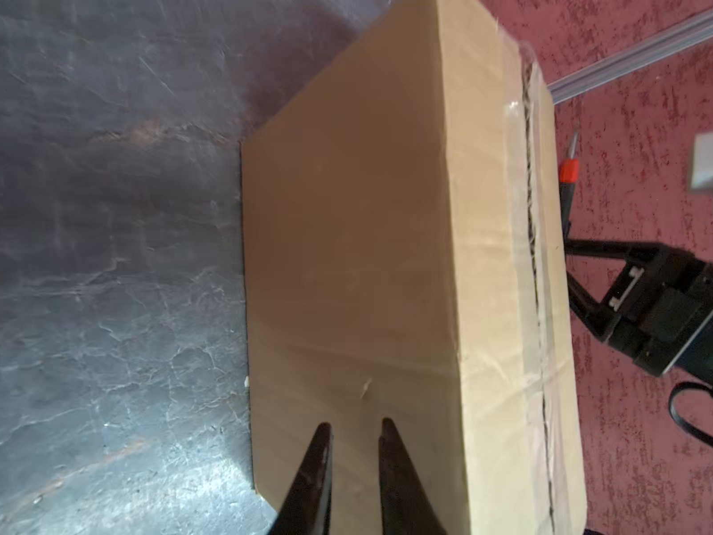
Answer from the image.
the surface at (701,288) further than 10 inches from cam no
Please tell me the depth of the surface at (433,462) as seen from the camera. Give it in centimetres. about 9.9 centimetres
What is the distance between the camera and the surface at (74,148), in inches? about 6.3 inches
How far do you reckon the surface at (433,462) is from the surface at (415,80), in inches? about 4.8 inches
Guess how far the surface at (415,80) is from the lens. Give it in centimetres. about 10.5 centimetres
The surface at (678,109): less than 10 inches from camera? no
